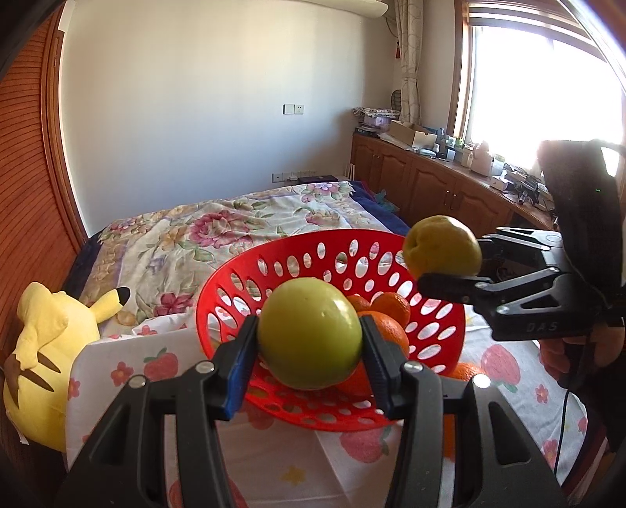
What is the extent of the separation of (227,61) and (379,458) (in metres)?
2.064

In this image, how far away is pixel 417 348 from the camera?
0.218m

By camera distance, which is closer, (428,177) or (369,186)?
(428,177)

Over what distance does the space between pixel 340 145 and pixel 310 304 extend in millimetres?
2236

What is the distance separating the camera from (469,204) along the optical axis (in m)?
1.163

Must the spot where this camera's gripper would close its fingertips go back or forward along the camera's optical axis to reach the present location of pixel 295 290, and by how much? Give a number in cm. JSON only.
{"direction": "back", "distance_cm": 2.7}

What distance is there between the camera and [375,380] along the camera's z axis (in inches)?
3.26

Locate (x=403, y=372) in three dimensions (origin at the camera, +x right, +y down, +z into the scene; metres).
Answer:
(0.032, 0.040, 0.073)

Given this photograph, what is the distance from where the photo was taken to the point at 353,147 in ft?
6.747

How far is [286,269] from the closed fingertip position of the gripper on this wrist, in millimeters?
167

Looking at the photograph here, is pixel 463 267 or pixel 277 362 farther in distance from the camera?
pixel 463 267

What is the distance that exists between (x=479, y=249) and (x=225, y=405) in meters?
0.187

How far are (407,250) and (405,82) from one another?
2089mm

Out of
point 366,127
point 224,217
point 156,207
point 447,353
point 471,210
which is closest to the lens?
point 447,353

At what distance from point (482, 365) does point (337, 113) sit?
2.136 meters

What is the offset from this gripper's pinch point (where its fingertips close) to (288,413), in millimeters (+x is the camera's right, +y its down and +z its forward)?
(-15, 68, 5)

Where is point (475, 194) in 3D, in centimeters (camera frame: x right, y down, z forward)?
(94.3, -37.2, 110.4)

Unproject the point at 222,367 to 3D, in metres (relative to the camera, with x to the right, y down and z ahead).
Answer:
(-0.032, 0.040, 0.077)

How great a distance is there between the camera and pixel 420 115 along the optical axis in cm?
164.2

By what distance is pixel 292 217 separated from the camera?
3.574 ft

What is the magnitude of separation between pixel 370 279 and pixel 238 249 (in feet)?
2.194

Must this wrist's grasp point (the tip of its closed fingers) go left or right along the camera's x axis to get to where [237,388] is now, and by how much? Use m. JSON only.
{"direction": "left", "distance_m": 0.026}

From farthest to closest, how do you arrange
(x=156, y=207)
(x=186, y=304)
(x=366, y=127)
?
(x=366, y=127), (x=156, y=207), (x=186, y=304)

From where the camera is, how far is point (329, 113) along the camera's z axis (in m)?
1.808

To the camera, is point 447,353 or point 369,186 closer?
point 447,353

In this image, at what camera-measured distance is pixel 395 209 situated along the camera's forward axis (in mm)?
1709

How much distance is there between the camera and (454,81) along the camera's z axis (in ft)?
3.964
